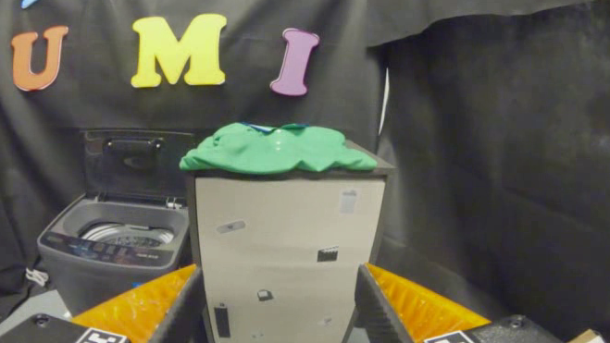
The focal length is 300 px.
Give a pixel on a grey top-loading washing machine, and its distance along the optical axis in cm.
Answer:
(115,252), 55.1 cm

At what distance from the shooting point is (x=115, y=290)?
1.699 ft

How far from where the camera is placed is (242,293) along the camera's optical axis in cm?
63.2

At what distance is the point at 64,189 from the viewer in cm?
102.7

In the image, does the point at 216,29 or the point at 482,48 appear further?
the point at 216,29

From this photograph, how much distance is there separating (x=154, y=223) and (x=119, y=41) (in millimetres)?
789

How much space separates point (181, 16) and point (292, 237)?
0.97 meters

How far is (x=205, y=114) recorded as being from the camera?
3.543 feet

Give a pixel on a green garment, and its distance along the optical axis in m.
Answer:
(278, 149), 0.588 m

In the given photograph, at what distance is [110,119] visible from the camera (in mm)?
985

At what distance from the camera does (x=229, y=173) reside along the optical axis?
51.5 centimetres

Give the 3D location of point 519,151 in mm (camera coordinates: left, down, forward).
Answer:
(-479, -47, 551)

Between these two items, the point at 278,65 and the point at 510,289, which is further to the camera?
the point at 278,65

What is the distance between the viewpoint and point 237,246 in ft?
1.89

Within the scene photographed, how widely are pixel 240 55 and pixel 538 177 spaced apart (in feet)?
3.39

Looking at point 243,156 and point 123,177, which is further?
point 123,177

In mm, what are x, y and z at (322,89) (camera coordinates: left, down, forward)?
(-73, -378, 1175)

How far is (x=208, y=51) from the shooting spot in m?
0.98

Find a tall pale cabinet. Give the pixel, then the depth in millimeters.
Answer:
(284, 272), 621 millimeters

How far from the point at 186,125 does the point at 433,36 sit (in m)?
0.93
